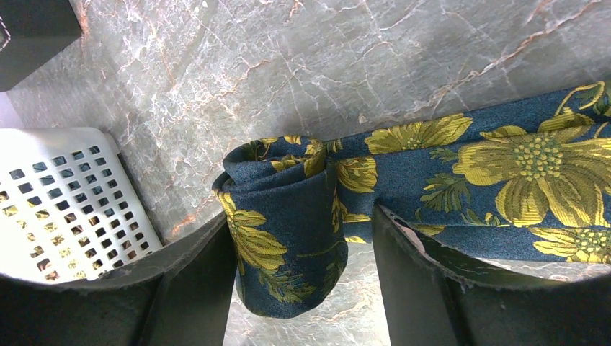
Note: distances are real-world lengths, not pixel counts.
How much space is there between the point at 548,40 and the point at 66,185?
0.295 m

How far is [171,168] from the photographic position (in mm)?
244

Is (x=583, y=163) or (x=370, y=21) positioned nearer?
(x=583, y=163)

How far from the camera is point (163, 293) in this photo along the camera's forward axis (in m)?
0.068

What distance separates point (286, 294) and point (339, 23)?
110mm

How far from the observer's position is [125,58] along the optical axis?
220mm

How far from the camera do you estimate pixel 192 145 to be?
21.8 centimetres

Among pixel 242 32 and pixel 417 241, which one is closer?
pixel 417 241

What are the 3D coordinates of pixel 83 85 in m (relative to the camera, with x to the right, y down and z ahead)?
(-0.197, -0.077, 0.268)

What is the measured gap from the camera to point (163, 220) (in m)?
0.289

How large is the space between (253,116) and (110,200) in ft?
0.556

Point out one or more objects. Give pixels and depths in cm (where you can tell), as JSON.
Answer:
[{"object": "navy tie", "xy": [460, 166]}, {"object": "small coil", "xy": [288, 237], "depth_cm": 11.2}]

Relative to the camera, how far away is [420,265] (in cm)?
8.3

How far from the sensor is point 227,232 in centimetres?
11.9

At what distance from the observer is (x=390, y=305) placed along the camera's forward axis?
4.49 inches

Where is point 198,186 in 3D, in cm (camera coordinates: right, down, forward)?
(-8.4, 0.9, 23.4)

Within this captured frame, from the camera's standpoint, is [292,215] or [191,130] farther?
[191,130]

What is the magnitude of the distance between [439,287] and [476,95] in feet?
0.243
